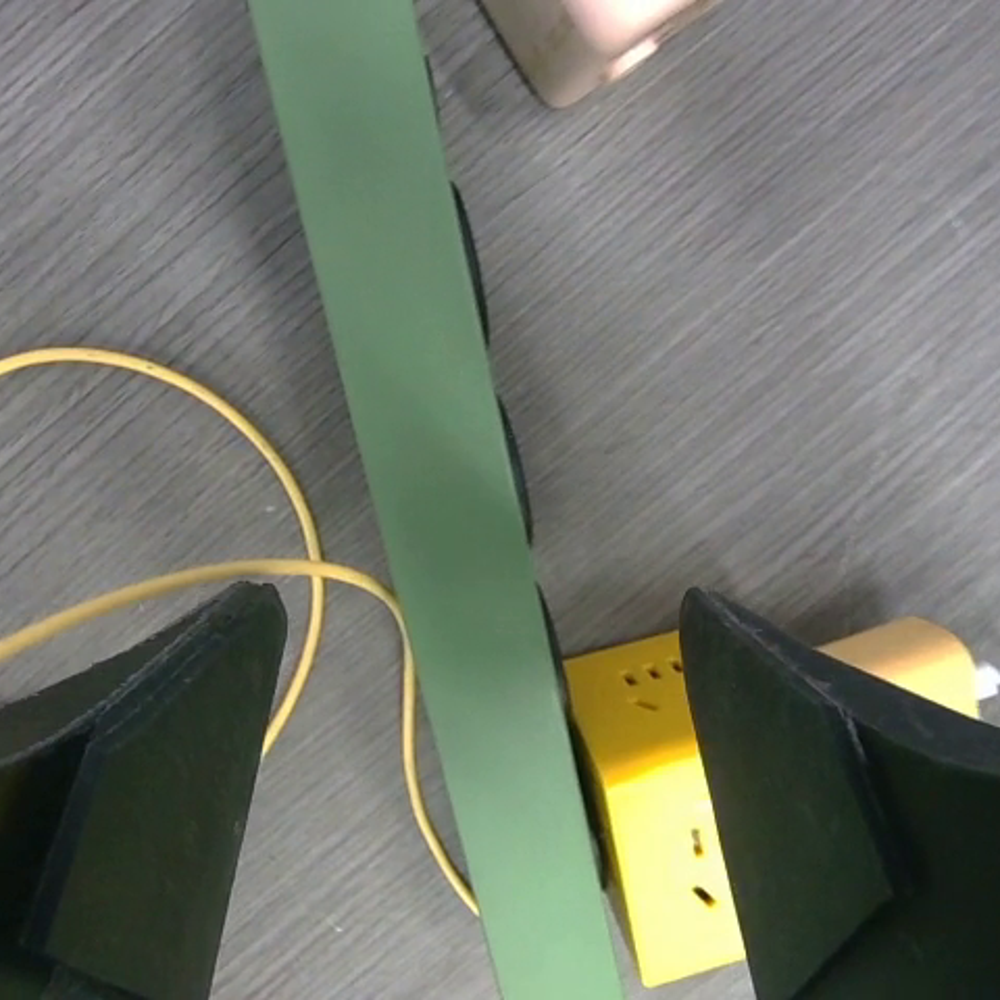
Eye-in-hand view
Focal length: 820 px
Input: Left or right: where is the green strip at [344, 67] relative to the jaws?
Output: Left.
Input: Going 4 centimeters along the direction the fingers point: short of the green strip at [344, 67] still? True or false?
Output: True.
